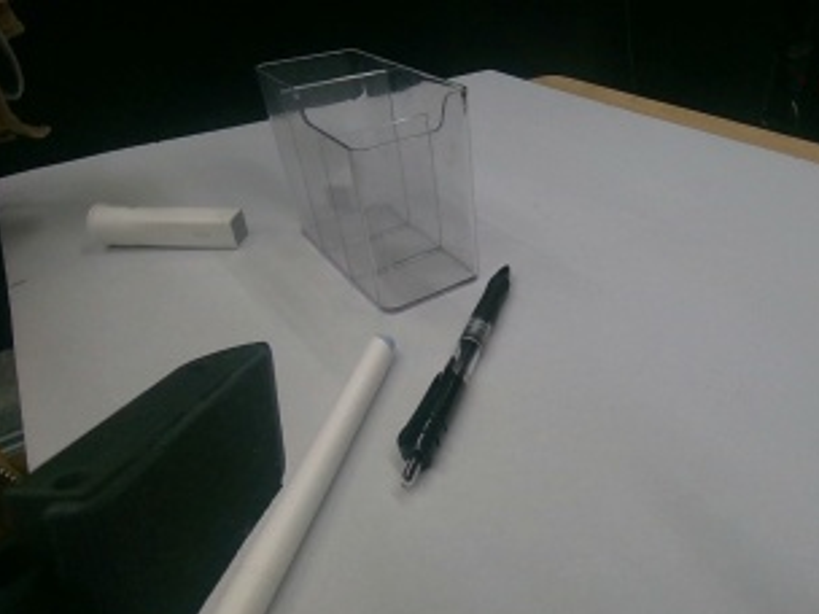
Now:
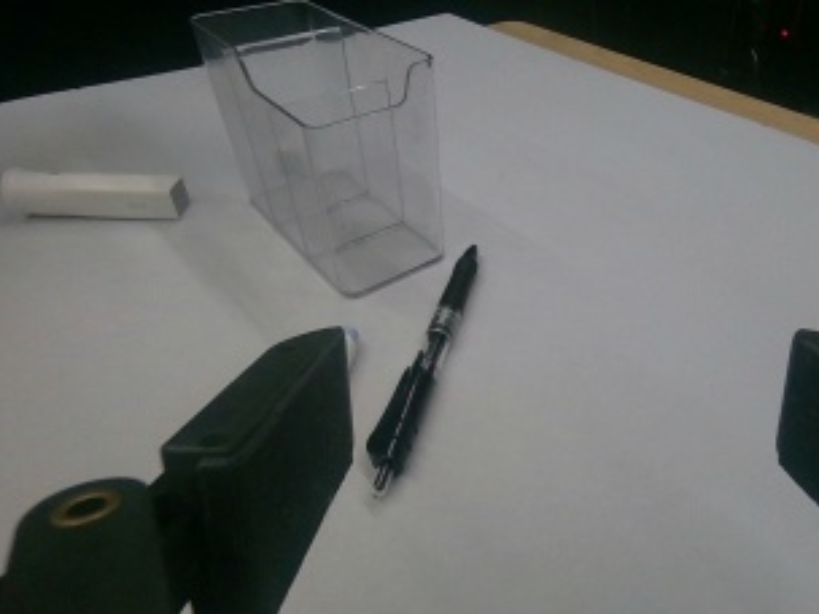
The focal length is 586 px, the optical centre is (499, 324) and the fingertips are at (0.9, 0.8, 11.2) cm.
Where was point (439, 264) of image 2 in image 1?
[473, 283]
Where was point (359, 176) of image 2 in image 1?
[401, 209]
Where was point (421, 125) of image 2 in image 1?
[456, 151]
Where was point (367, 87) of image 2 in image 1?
[409, 119]
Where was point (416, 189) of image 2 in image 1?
[452, 212]
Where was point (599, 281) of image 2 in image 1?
[631, 297]
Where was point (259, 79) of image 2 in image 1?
[313, 113]
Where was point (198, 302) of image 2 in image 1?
[250, 318]
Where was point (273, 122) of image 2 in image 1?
[324, 156]
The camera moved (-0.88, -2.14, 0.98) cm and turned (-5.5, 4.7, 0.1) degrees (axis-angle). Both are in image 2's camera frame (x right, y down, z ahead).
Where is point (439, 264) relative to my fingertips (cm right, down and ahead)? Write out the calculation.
Same point in image 1: (473, 283)
Lens distortion: small
Corrected for the turn = (473, 283) rotated by (5.5, -4.7, -0.1) degrees = (424, 225)
Parallax in y = 225 − 264 = -39 px
Pixels from centre = 225 − 324 = -99 px
Depth = (focal length × move down − pixels from centre × move ahead) / parallax = (586 × (-2.14) − (-99) × 0.98) / (-39) = (-1254.04 − (-97.02)) / (-39) = -1157.02 / (-39) = 29.7 cm
Right of the camera = (x − centre x) × depth / focal length = (439 − 499) × 29.7 / 586 = -3.0 cm
Down from the camera = (y − centre y) × depth / focal length = (264 − 324) × 29.7 / 586 = -3.0 cm
Offset = (right, down, depth) − fingertips = (-3.0, -3.0, 29.7) − (0.9, 0.8, 11.2) = (-3.9, -3.8, 18.5) cm
Between the fingers? no
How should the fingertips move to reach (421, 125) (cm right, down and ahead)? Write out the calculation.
Same point in image 1: (456, 151)
Lens distortion: small
Corrected for the turn = (456, 151) rotated by (5.5, -4.7, -0.1) degrees = (405, 86)
Parallax in y = 86 − 125 = -39 px
Pixels from centre = 86 − 324 = -238 px
Depth = (focal length × move down − pixels from centre × move ahead) / parallax = (586 × (-2.14) − (-238) × 0.98) / (-39) = (-1254.04 − (-233.24)) / (-39) = -1020.8 / (-39) = 26.2 cm
Right of the camera = (x − centre x) × depth / focal length = (421 − 499) × 26.2 / 586 = -3.5 cm
Down from the camera = (y − centre y) × depth / focal length = (125 − 324) × 26.2 / 586 = -8.9 cm
Offset = (right, down, depth) − fingertips = (-3.5, -8.9, 26.2) − (0.9, 0.8, 11.2) = (-4.4, -9.7, 15.0) cm
Between the fingers? no
